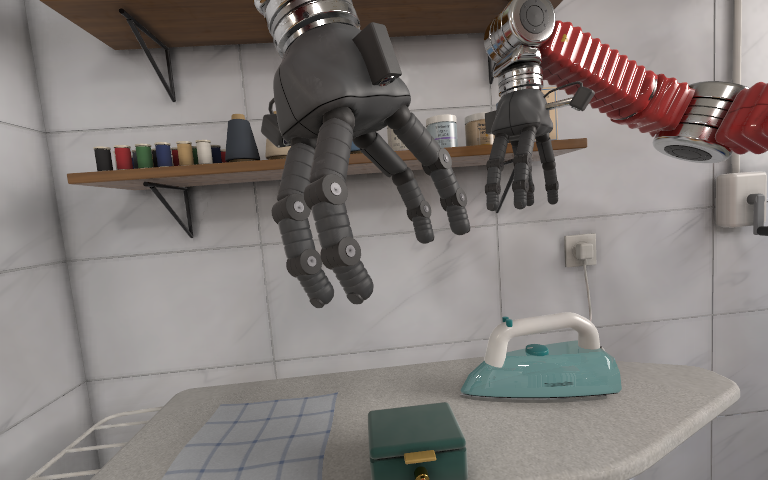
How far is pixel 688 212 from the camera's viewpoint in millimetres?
924

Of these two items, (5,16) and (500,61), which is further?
(5,16)

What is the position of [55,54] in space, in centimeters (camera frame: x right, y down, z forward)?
(-74.9, -42.3, 78.2)

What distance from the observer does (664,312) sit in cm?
94.3

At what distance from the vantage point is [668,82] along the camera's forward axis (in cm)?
50.0

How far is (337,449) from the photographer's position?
540 mm

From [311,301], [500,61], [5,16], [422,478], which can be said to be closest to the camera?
[311,301]

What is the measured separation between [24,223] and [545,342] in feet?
4.115

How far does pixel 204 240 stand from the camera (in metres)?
0.840

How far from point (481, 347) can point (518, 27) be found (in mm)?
737

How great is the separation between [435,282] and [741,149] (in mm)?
599

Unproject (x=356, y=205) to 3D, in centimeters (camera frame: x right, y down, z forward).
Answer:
(-6.9, -8.6, 85.9)

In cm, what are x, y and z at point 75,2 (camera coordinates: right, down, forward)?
(-55.3, -42.5, 61.5)

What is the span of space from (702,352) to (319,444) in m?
1.077

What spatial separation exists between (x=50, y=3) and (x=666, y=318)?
1.550m

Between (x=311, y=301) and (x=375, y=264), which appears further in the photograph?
(x=375, y=264)

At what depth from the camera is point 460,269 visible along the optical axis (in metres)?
0.892

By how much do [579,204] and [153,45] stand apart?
3.612 feet

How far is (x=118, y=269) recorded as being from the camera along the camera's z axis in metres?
0.832

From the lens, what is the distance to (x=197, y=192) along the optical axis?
83.0cm

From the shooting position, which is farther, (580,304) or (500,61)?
(580,304)

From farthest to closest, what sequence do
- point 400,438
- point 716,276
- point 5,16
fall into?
point 716,276 → point 5,16 → point 400,438

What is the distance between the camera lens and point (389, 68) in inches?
7.98
